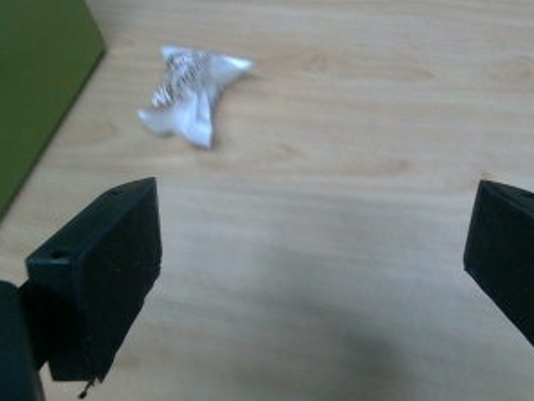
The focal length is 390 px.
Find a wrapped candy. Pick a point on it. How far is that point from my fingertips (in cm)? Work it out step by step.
Where the fingertips would meet: at (304, 206), depth ~ 11.2 cm
Wrapped candy: at (192, 93), depth ~ 16.9 cm
Ahead = object depth - fingertip depth = 16.9 - 11.2 = 5.7 cm
Right of the fingertips ~ -4.4 cm
Down from the fingertips ~ -4.6 cm
Straight-line distance = sqrt(ahead**2 + right**2 + down**2) = sqrt(5.7**2 + (-4.4)**2 + (-4.6)**2) = 8.5 cm
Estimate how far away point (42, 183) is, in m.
0.172
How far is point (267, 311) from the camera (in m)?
0.137
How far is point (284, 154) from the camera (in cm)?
17.5
